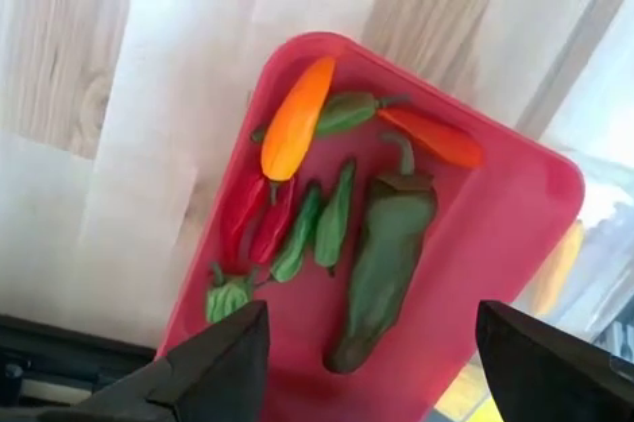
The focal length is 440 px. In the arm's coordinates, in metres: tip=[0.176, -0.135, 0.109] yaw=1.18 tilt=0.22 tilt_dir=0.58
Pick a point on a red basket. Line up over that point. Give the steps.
Red basket: at (507, 256)
Where the gripper would land: (312, 182)
Error right in the picture ≈ 0.075 m
Error up in the picture ≈ -0.021 m
Picture right, in the arm's axes = (cos(yaw), sin(yaw)) = (cos(1.18), sin(1.18)) = (0.381, 0.925)
Picture up, in the arm's axes = (-sin(yaw), cos(yaw)) = (-0.925, 0.381)
Move = error right · picture right + error up · picture up = 0.075 · (0.381, 0.925) + (-0.021) · (-0.925, 0.381) = (0.048, 0.061) m
New position = tip + move = (0.176, -0.135) + (0.048, 0.061) = (0.224, -0.074) m
Length of the move = √(0.048² + 0.061²) = 0.078 m
Lined up before moving (within 0.02 m)? 0.078 ≥ 0.02, so no
